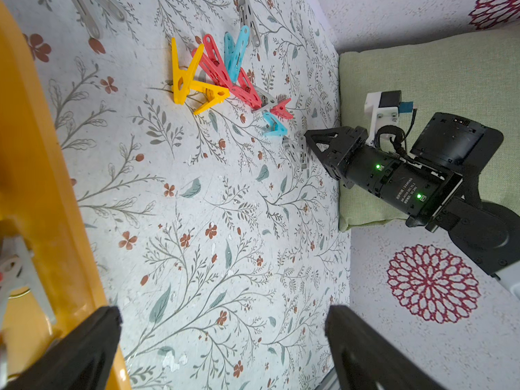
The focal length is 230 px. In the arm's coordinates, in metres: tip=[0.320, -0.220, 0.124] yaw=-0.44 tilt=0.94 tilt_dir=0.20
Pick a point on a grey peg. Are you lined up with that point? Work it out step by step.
Grey peg: pixel (296, 151)
Going straight down, the gripper lands at: (111, 262)
Offset right in the image ~ 0.309 m
Offset up in the image ~ 0.121 m
Image right, in the arm's axes = (cos(yaw), sin(yaw)) = (cos(-0.44), sin(-0.44)) = (0.905, -0.426)
Image up, in the arm's axes = (-sin(yaw), cos(yaw)) = (0.426, 0.905)
Move = offset right * image right + offset up * image up = 0.309 * (0.905, -0.426) + 0.121 * (0.426, 0.905) = (0.331, -0.022) m
Goal = tip + move = (0.320, -0.220) + (0.331, -0.022) = (0.651, -0.242) m
Distance to move = sqrt(0.331**2 + (-0.022)**2) = 0.332 m
Lined up (within 0.02 m)? 0.332 >= 0.02, so no
